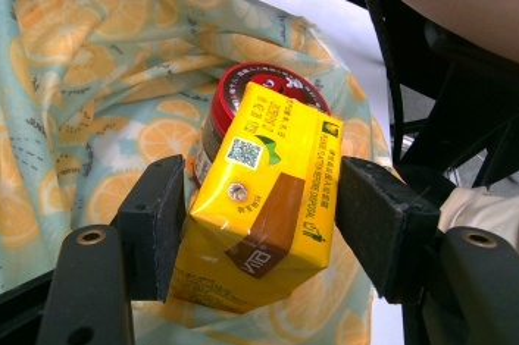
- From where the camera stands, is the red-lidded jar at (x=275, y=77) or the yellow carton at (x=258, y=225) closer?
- It's the yellow carton.
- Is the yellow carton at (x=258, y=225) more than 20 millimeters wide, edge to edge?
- Yes.
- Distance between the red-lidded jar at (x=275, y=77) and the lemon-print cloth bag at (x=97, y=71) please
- Looks like 11.0 centimeters.
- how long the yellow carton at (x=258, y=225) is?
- Looks like 8.4 centimeters.
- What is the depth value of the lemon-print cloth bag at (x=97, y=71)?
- It's roughly 19.7 centimeters from the lens.
